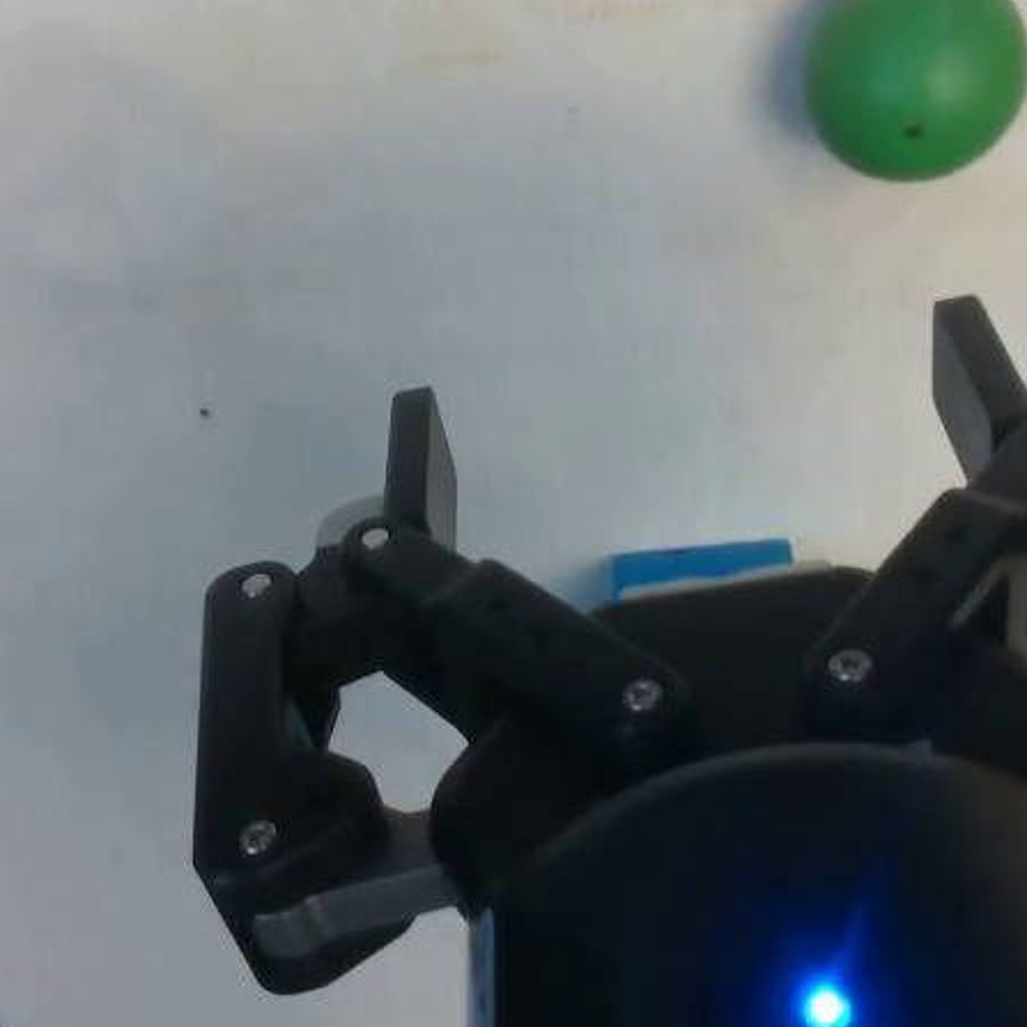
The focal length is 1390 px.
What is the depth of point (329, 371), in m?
0.357
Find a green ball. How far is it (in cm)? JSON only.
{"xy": [917, 79], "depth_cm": 26.9}
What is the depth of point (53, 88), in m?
0.314
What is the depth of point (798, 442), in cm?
36.8
